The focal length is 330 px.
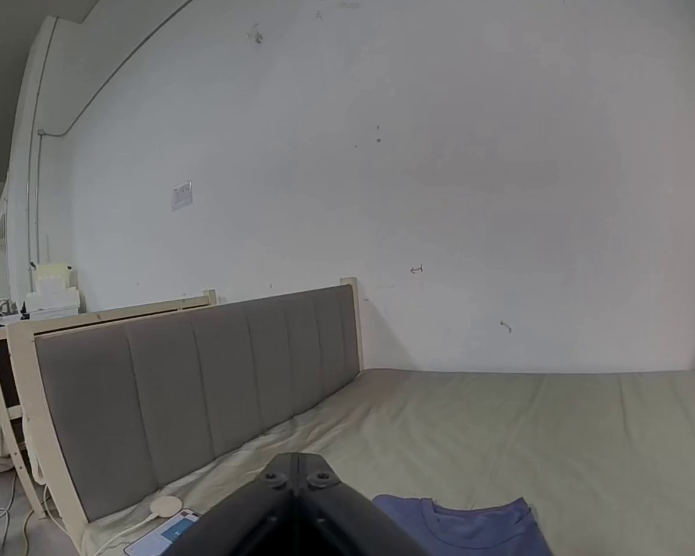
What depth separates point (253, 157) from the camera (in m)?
1.616

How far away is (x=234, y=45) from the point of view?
164.4 cm

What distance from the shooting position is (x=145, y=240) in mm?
2108

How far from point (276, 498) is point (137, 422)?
1.935 ft

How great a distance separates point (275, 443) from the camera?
0.732 meters

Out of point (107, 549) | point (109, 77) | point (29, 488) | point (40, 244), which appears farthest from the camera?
point (40, 244)

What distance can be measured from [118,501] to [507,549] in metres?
0.658

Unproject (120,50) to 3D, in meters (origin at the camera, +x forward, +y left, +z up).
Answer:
(2.201, 2.018, 2.271)

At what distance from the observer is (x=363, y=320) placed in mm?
1403

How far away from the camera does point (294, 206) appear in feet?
5.005

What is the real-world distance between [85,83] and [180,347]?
3936 millimetres

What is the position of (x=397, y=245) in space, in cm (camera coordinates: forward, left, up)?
(132.4, -20.1, 13.2)

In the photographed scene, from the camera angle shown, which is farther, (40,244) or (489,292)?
(40,244)

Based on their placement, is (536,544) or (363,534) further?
(536,544)

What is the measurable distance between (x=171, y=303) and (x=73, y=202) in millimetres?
2684

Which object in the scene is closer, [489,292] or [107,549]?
[107,549]

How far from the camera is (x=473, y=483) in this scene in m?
0.515

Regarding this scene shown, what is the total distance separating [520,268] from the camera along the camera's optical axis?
111.9 cm

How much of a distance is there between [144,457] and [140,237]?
6.951 ft

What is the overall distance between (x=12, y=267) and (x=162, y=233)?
8.642ft

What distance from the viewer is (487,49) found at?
108.7 centimetres

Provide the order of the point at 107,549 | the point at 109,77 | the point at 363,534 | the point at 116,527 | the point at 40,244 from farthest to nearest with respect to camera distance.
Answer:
1. the point at 40,244
2. the point at 109,77
3. the point at 116,527
4. the point at 107,549
5. the point at 363,534

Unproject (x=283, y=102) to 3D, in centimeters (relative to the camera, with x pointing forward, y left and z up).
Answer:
(151.7, 29.4, 88.7)
